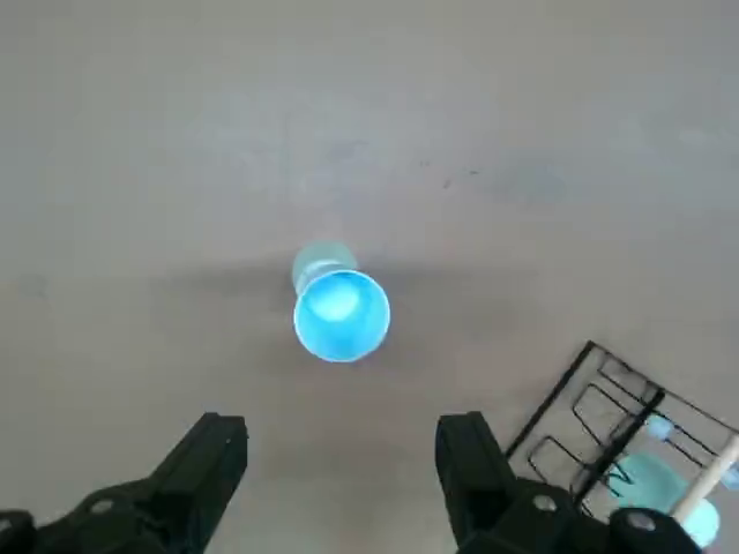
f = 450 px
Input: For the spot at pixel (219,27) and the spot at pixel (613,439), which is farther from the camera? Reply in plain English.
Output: Looks like the spot at pixel (613,439).
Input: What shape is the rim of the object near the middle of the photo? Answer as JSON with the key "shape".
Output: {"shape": "round"}
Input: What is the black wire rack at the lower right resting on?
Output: A plain greyish surface
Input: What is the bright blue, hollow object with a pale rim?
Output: It is a cup.
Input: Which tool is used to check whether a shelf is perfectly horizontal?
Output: A spirit level
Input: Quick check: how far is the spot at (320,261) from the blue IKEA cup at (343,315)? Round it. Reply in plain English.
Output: I'd say 2 in.
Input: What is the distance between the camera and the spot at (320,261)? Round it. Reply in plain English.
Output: Somewhere near 17 in.
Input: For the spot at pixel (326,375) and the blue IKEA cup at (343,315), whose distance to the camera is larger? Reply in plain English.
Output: My answer is the spot at pixel (326,375).
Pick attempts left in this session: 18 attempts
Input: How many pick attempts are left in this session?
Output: 18 attempts
